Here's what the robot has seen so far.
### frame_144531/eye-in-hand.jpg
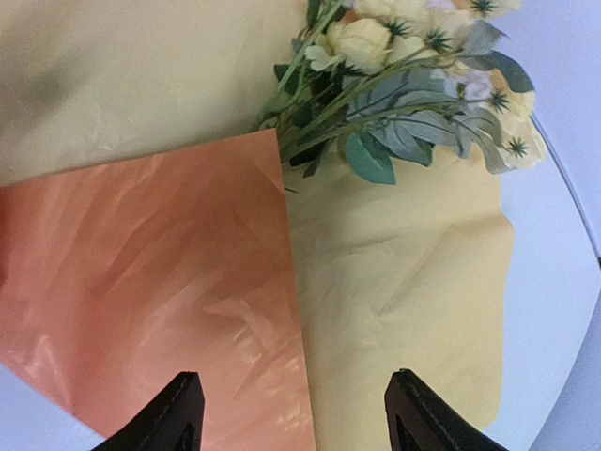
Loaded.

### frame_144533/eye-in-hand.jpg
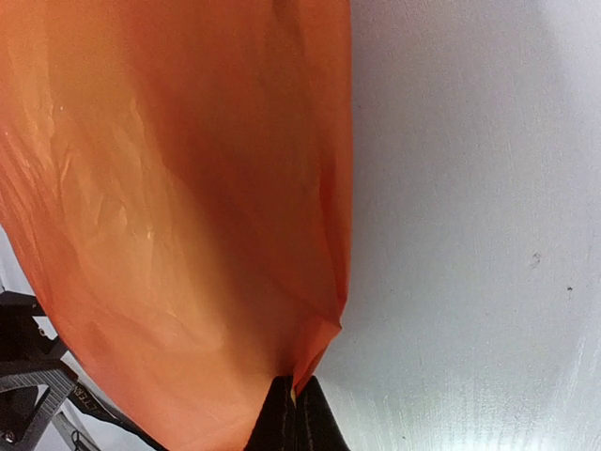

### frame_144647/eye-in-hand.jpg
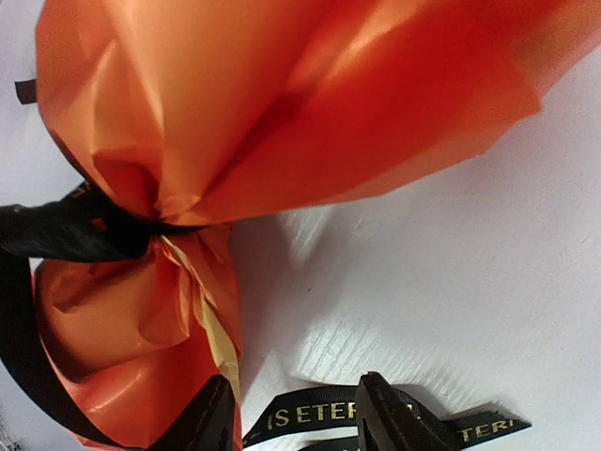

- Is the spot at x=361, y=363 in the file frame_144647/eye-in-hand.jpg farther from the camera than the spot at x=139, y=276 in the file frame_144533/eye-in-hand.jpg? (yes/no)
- yes
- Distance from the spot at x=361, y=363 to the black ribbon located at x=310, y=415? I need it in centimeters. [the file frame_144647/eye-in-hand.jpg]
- ~4 cm
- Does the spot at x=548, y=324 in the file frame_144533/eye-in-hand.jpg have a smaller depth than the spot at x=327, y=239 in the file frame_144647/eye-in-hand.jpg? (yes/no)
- yes
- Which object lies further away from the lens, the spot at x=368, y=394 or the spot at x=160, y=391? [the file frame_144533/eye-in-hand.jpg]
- the spot at x=160, y=391
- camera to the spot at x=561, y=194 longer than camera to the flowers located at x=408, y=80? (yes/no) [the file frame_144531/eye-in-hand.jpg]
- yes
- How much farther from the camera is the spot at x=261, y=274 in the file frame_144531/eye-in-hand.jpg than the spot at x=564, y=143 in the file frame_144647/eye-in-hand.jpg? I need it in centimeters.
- 10 cm
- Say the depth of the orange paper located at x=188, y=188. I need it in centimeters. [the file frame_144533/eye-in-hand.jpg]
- ~9 cm
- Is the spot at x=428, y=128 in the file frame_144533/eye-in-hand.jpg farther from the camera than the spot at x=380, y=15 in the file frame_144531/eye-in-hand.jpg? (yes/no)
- no
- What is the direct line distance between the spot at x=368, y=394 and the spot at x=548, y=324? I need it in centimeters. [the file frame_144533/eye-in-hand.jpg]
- ~6 cm
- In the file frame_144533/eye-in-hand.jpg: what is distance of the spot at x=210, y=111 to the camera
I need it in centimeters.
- ~8 cm
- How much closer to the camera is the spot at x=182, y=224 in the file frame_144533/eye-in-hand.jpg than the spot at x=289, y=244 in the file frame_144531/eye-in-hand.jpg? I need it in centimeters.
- 10 cm
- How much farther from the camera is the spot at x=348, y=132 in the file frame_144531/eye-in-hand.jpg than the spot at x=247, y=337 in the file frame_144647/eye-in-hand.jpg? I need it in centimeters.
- 3 cm
